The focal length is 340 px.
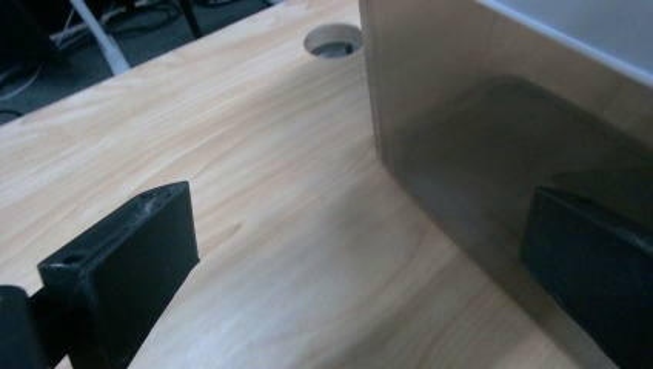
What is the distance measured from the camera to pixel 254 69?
258 mm

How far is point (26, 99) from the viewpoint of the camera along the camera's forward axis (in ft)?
4.340

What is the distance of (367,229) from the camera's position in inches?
6.77

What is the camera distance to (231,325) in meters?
0.151

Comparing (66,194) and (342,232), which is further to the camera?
(66,194)

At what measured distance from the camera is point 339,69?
24.8 cm

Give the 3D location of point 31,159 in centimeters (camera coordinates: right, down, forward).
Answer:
(-20.1, -1.8, 22.6)

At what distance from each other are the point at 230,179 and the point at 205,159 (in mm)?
25

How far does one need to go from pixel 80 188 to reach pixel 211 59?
0.137 meters

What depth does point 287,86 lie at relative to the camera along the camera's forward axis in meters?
0.243

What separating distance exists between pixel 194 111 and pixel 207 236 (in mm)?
103

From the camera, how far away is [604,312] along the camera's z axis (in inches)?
2.61

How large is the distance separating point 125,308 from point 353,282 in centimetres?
10.9

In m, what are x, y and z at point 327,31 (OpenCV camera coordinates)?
(0.001, -0.131, 0.284)

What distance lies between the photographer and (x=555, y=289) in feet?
0.252

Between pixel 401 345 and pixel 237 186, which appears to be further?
pixel 237 186

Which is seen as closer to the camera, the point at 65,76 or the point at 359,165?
the point at 359,165

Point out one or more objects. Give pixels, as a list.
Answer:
- box wall (461, 154)
